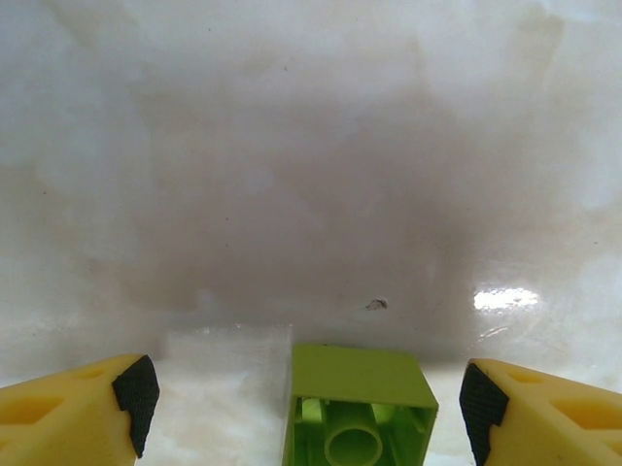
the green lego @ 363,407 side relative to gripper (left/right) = right
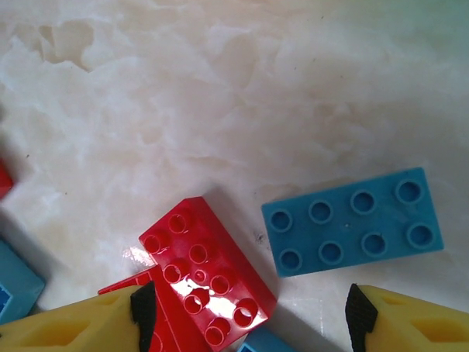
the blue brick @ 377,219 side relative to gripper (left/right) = right
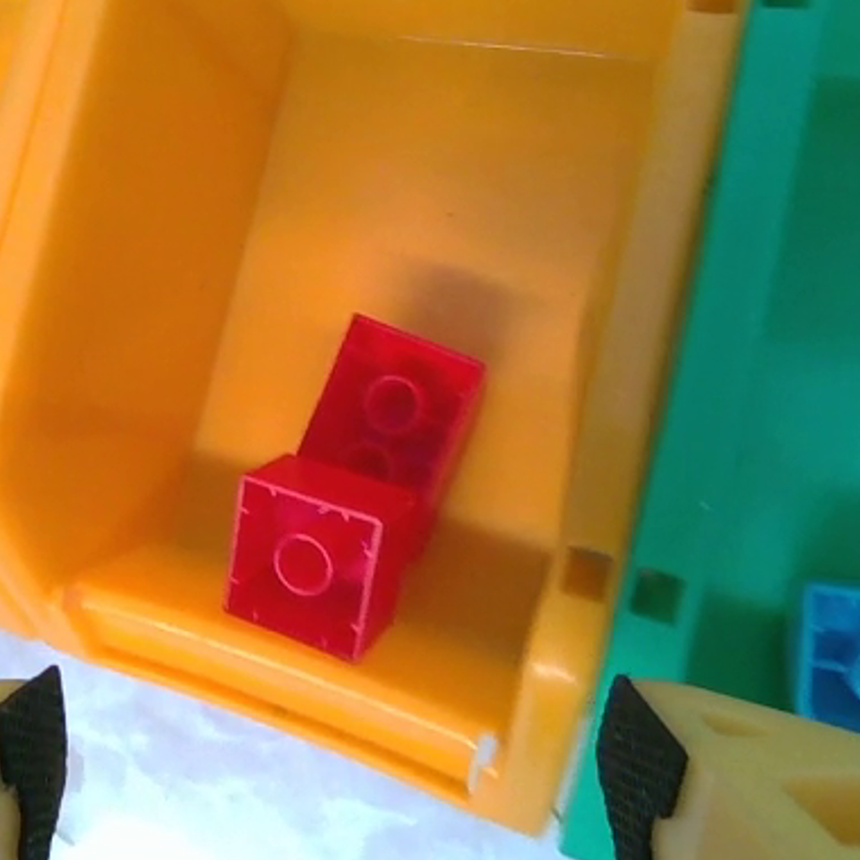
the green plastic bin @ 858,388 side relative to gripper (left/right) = right
